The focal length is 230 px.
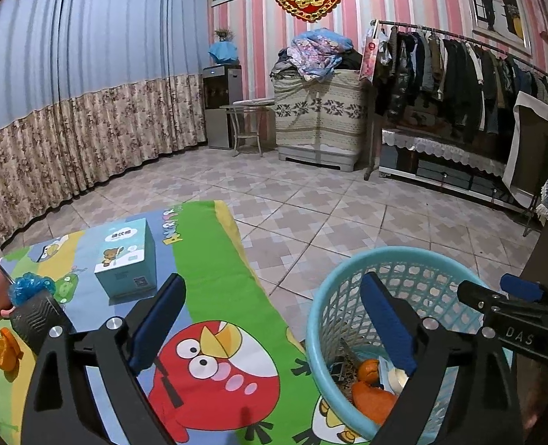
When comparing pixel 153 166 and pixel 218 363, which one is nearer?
pixel 218 363

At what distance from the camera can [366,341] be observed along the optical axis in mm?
366

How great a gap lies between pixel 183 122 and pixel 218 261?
2.725 meters

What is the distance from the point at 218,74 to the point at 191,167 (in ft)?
3.787

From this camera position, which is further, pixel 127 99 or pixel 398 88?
pixel 127 99

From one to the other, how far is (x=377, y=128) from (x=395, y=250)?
6.317 feet

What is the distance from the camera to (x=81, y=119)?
1472 millimetres

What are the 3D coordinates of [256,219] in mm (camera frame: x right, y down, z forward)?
(-96, -15, 1310)

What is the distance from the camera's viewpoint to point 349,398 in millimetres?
274

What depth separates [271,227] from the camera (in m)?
1.239

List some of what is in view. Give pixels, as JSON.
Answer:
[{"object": "clothes rack", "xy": [461, 59]}]

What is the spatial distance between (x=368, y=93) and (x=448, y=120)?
73.9 cm

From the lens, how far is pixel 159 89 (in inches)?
81.75

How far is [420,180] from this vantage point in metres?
1.637

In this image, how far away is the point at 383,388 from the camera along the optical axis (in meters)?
0.267

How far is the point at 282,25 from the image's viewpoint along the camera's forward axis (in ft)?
6.072

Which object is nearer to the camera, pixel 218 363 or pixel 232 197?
pixel 218 363

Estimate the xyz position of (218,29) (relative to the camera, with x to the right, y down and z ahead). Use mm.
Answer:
(-676, -2329, 2063)
